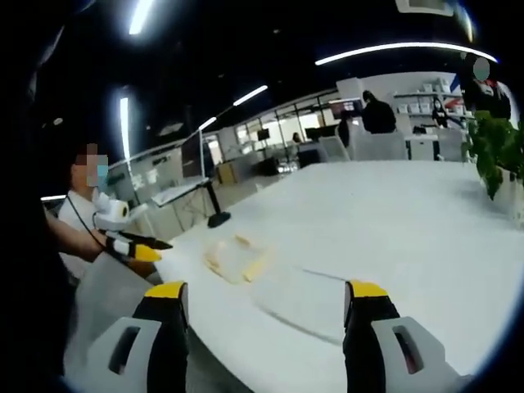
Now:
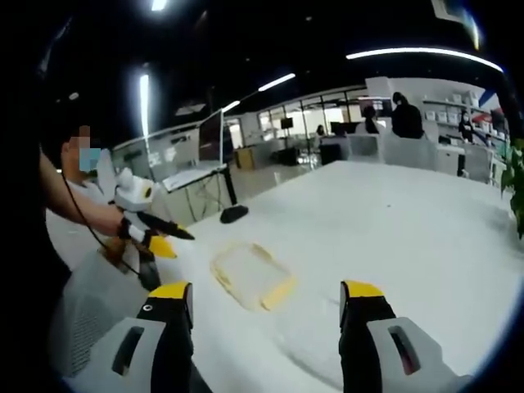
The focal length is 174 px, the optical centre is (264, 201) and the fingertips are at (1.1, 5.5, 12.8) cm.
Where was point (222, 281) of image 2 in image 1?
[212, 266]
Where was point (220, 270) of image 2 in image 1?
[211, 260]
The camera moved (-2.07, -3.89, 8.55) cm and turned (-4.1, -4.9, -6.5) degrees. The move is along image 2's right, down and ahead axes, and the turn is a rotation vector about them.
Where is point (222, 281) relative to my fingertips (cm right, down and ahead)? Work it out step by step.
Same point in image 1: (212, 266)
Lens distortion: too large to triangulate
Estimated depth ≈ 30.2 cm
Right of the camera ≈ -8.2 cm
Down from the camera ≈ 15.2 cm
Offset = (right, down, depth) - fingertips = (-8.2, 15.2, 30.2) - (1.1, 5.5, 12.8) = (-9.3, 9.7, 17.4) cm
Between the fingers? no
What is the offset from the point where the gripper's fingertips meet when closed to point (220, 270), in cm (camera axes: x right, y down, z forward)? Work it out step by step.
Same point in image 1: (211, 260)
Lens distortion: small
Corrected for the turn = (211, 260) rotated by (4.1, 4.9, 6.5) degrees = (222, 240)
Shift in y = 240 - 270 = -30 px
Pixels from centre = 240 - 201 = 39 px
Depth = (focal length × move down - pixels from centre × move ahead) / shift = (174 × (-3.89) - 39 × 8.55) / (-30) = (-676.86 - 333.45) / (-30) = -1010.31 / (-30) = 33.7 cm
Right of the camera ≈ -9.3 cm
Down from the camera ≈ 14.4 cm
Offset = (right, down, depth) - fingertips = (-9.3, 14.4, 33.7) - (1.1, 5.5, 12.8) = (-10.4, 8.9, 20.9) cm
Between the fingers? no
